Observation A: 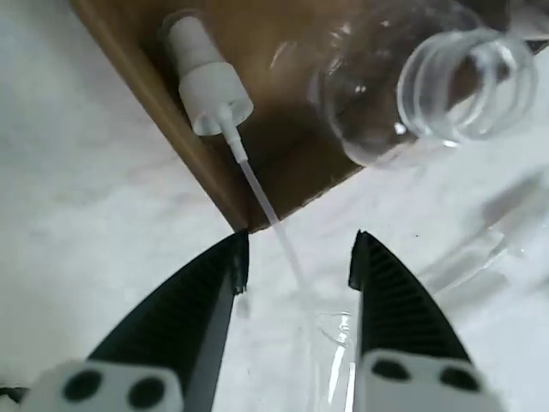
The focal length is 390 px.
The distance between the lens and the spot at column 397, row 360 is 8.0 centimeters.
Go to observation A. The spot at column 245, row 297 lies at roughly 21.6 centimeters from the camera.
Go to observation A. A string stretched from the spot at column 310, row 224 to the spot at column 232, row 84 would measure 9.7 centimeters.
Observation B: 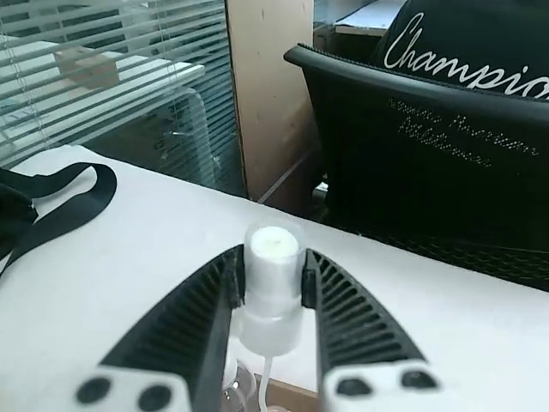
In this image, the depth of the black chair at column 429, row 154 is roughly 50.3 centimeters.
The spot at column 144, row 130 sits 102.2 centimeters from the camera.
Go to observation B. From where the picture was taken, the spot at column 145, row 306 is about 42.4 centimeters away.
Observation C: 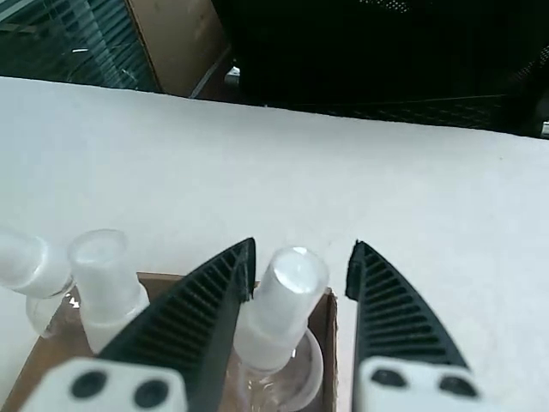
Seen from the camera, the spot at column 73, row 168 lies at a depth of 43.0 centimeters.
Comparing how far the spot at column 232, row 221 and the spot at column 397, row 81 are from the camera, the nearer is the spot at column 232, row 221.
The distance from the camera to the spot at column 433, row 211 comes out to 34.6 centimeters.
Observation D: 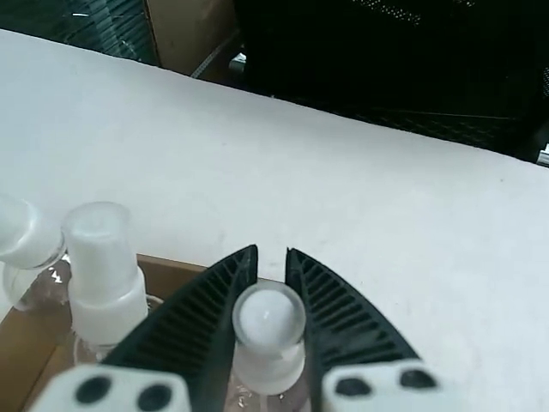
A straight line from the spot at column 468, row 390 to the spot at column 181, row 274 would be 19.7 centimeters long.
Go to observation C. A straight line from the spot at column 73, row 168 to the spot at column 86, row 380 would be 41.2 centimeters long.
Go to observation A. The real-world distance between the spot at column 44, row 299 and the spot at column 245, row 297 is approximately 10.3 centimeters.
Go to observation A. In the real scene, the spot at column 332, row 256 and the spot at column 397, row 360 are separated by 13.8 centimeters, point to point.
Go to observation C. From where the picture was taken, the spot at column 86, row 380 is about 7.4 centimeters away.
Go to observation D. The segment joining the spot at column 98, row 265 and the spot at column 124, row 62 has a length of 43.0 centimeters.
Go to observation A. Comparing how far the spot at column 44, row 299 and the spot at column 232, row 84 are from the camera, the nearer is the spot at column 232, row 84.
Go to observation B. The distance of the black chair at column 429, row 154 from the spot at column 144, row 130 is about 77.0 centimeters.
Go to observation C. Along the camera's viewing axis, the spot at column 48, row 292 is 15.8 centimeters out.
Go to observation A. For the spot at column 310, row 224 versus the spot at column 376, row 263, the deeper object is the spot at column 310, row 224.
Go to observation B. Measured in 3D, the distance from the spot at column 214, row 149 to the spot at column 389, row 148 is 85.4 centimeters.
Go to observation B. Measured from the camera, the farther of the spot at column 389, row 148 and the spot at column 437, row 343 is the spot at column 389, row 148.
